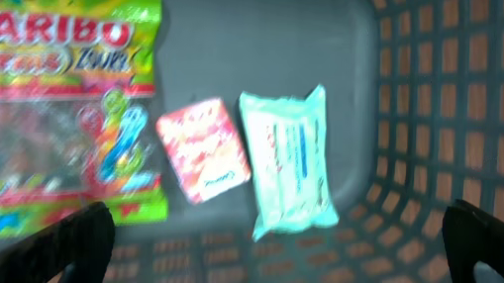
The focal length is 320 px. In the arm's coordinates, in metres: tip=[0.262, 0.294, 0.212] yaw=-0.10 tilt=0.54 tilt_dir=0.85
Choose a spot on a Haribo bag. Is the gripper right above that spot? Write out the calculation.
Haribo bag: pixel (57, 41)
Where the gripper would land: (208, 141)
Gap right in the picture ≈ -0.103 m
Gap up in the picture ≈ 0.073 m
Picture right, in the arm's axes = (cos(yaw), sin(yaw)) = (cos(-0.10), sin(-0.10)) = (0.995, -0.100)
Picture up, in the arm's axes = (-sin(yaw), cos(yaw)) = (0.100, 0.995)
Move = gap right × picture right + gap up × picture up = -0.103 × (0.995, -0.100) + 0.073 × (0.100, 0.995) = (-0.095, 0.083) m
Target = tip + move = (0.262, 0.294) + (-0.095, 0.083) = (0.167, 0.377) m
Length of the move = √((-0.095)² + 0.083²) = 0.126 m
Lined up (within 0.02 m)? 0.126 ≥ 0.02, so no
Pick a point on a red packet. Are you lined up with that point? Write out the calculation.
Red packet: pixel (196, 131)
Where the gripper would land: (208, 141)
Gap right in the picture ≈ -0.009 m
Gap up in the picture ≈ 0.008 m
Picture right, in the arm's axes = (cos(yaw), sin(yaw)) = (cos(-0.10), sin(-0.10)) = (0.995, -0.100)
Picture up, in the arm's axes = (-sin(yaw), cos(yaw)) = (0.100, 0.995)
Move = gap right × picture right + gap up × picture up = -0.009 × (0.995, -0.100) + 0.008 × (0.100, 0.995) = (-0.008, 0.009) m
Target = tip + move = (0.262, 0.294) + (-0.008, 0.009) = (0.254, 0.303) m
Length of the move = √((-0.008)² + 0.009²) = 0.012 m
Lined up (within 0.02 m)? 0.012 < 0.02, so yes
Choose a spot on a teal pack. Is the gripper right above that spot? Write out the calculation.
Teal pack: pixel (284, 121)
Where the gripper would land: (208, 141)
Gap right in the picture ≈ 0.064 m
Gap up in the picture ≈ 0.015 m
Picture right, in the arm's axes = (cos(yaw), sin(yaw)) = (cos(-0.10), sin(-0.10)) = (0.995, -0.100)
Picture up, in the arm's axes = (-sin(yaw), cos(yaw)) = (0.100, 0.995)
Move = gap right × picture right + gap up × picture up = 0.064 × (0.995, -0.100) + 0.015 × (0.100, 0.995) = (0.065, 0.009) m
Target = tip + move = (0.262, 0.294) + (0.065, 0.009) = (0.327, 0.303) m
Length of the move = √(0.065² + 0.009²) = 0.066 m
Lined up (within 0.02 m)? 0.066 ≥ 0.02, so no
